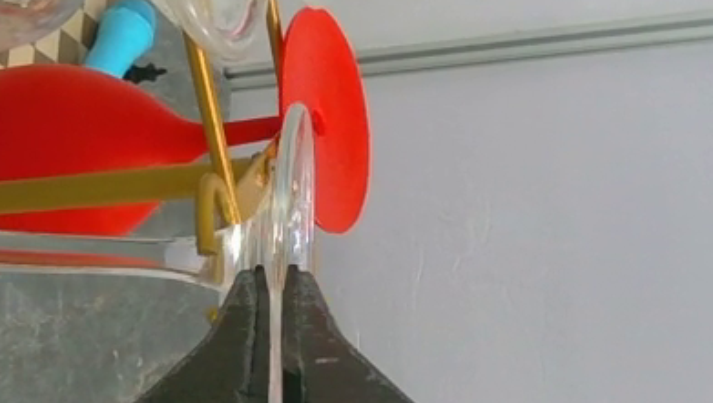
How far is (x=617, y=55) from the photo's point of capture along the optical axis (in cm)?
98.4

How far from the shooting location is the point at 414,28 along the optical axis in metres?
0.978

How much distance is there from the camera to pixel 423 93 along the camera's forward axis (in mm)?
1029

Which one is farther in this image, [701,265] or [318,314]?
[701,265]

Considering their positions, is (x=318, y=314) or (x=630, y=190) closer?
(x=318, y=314)

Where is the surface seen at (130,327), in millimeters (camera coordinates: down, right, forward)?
(124, -225, 768)

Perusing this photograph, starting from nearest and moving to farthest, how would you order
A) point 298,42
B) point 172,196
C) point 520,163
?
point 172,196, point 298,42, point 520,163

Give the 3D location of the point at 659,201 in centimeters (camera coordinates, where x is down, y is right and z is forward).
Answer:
(0.0, 34.3, 93.5)

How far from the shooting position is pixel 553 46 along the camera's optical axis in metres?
0.992

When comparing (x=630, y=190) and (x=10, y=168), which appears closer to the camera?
(x=10, y=168)

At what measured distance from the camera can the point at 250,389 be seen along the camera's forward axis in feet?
0.289

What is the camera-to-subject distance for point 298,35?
0.800 ft

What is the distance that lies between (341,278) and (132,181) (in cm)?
78.2

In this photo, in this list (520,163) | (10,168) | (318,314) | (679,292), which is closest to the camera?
(318,314)

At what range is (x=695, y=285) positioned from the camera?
0.908m

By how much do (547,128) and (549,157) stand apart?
37 millimetres

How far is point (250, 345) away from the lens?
10.1cm

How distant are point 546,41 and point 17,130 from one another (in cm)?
82.2

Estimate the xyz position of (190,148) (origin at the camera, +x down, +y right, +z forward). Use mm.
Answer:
(-19, -59, 277)

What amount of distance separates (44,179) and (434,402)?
77.1 cm

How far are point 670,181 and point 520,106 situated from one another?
0.192 metres

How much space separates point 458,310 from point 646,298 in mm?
208

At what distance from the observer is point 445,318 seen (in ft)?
3.142
